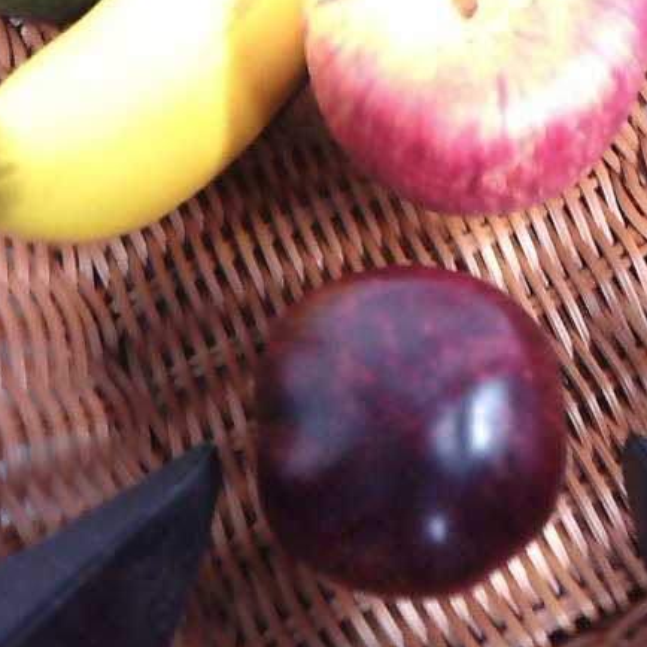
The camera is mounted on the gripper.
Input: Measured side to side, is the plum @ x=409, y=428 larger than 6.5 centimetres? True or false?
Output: false
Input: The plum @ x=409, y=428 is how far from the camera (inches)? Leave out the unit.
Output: 3.9
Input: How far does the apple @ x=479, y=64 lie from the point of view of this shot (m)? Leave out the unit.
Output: 0.115
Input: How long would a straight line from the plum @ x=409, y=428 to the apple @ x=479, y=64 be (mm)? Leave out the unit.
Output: 62
